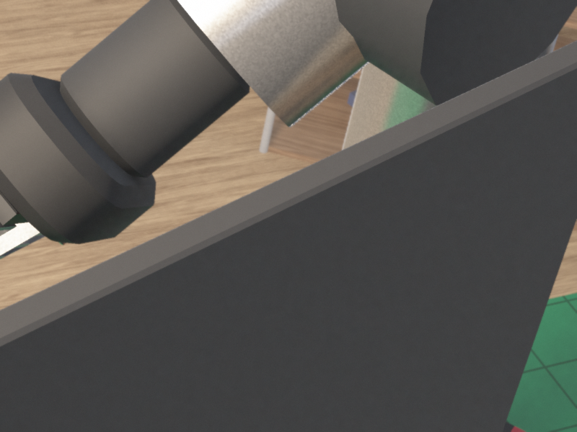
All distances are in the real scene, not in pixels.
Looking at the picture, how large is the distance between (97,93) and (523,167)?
0.145 meters

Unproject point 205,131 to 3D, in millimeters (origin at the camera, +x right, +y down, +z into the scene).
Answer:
(-108, -111, 2504)

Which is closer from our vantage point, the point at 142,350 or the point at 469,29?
the point at 142,350

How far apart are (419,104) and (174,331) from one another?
38.1 cm

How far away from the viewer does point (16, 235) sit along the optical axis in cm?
61.7

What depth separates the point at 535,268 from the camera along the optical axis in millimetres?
522

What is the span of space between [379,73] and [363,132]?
30 millimetres

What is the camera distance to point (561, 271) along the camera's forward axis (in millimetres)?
2408

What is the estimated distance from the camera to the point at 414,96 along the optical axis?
76.7cm

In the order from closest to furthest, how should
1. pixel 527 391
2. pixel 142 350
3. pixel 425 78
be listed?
1. pixel 142 350
2. pixel 425 78
3. pixel 527 391

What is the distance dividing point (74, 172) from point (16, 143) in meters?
0.018

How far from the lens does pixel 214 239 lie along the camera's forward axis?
0.394 metres

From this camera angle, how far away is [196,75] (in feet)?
1.845

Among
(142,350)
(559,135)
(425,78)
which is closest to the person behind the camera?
(142,350)

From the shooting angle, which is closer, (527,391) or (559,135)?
(559,135)

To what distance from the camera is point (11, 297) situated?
2193 millimetres

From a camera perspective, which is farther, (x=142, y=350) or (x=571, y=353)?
(x=571, y=353)

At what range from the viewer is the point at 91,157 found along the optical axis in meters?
0.538

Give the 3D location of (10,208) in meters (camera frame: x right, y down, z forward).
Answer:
(-0.078, -0.002, 0.538)

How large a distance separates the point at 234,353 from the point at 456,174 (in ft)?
0.236

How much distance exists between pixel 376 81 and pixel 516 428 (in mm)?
330

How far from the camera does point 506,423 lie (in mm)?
1051

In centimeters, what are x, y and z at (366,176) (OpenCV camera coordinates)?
(1.7, -0.9, 42.4)
